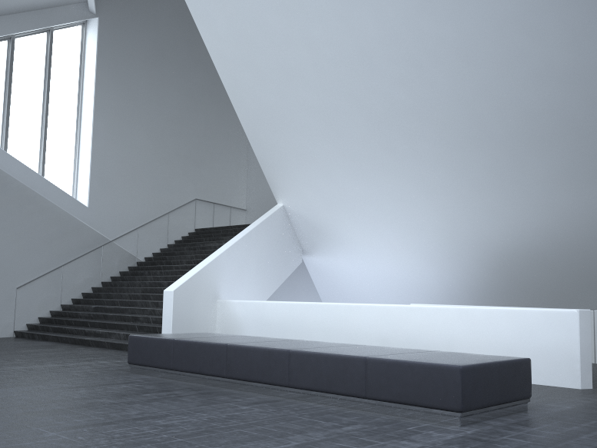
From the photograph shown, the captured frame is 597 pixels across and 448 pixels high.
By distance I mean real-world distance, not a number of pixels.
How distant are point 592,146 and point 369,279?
9378 millimetres

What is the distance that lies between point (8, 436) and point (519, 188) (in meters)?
9.35

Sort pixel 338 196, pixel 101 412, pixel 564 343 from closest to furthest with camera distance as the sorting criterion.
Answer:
pixel 101 412
pixel 564 343
pixel 338 196

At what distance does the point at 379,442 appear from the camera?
18.6ft

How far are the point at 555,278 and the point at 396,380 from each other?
772cm

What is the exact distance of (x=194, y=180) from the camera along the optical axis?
2496 cm

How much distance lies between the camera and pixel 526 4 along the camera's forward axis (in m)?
9.19

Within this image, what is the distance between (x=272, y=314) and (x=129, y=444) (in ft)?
27.3

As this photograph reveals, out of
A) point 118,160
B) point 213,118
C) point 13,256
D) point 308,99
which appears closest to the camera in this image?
point 308,99

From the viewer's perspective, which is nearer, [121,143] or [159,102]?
[121,143]

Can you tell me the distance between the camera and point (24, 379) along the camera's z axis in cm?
940

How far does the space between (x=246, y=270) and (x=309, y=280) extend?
8801 millimetres

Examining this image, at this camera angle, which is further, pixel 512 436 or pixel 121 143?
pixel 121 143

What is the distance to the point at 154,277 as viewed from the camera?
63.7 feet

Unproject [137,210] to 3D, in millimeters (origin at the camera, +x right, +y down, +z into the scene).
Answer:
(-5212, -451, 22252)

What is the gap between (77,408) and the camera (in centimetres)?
711

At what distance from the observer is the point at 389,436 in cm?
591

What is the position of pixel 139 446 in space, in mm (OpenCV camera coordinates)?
(-1246, 1747, 5381)

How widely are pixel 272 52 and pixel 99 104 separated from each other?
9.01 m

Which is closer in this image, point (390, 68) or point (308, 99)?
point (390, 68)

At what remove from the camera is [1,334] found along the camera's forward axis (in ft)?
57.9

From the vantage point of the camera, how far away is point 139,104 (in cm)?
2246

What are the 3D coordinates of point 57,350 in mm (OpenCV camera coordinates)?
(-4973, 2598, 14180)
